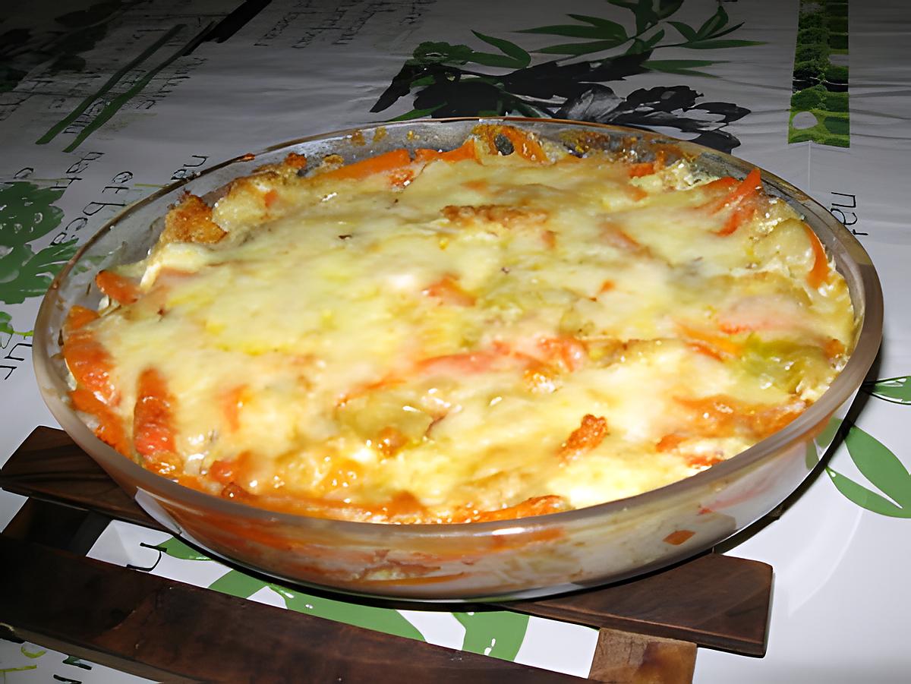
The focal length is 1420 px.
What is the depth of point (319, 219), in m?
0.55
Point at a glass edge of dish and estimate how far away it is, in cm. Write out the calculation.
Location: (587, 512)
Opposite edges: (39, 384), (881, 333)
Apparent size = √((881 − 39)² + (384 − 333)²) = 844 px
Real size ≈ 26.0 cm
Depth = focal length × real size ÷ apparent size = 1420 × 26.0 ÷ 844 = 43.7 cm
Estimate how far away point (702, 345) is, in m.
0.48
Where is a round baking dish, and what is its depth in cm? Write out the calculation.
Location: (468, 545)
Opposite edges: (46, 398), (824, 442)
Apparent size = √((824 − 46)² + (442 − 398)²) = 779 px
Real size ≈ 23.9 cm
Depth = focal length × real size ÷ apparent size = 1420 × 23.9 ÷ 779 = 43.6 cm
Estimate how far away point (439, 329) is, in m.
0.49
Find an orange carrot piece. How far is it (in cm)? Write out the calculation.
Location: (153, 418)
Opposite edges: (150, 368), (156, 461)
Apparent size = √((156 − 150)² + (461 − 368)²) = 93 px
Real size ≈ 3.1 cm
Depth = focal length × real size ÷ apparent size = 1420 × 3.1 ÷ 93 = 47.3 cm
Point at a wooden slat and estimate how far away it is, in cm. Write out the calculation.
Location: (679, 605)
Opposite edges: (509, 606), (770, 603)
Apparent size = √((770 − 509)² + (606 − 603)²) = 261 px
Real size ≈ 8.5 cm
Depth = focal length × real size ÷ apparent size = 1420 × 8.5 ÷ 261 = 46.2 cm
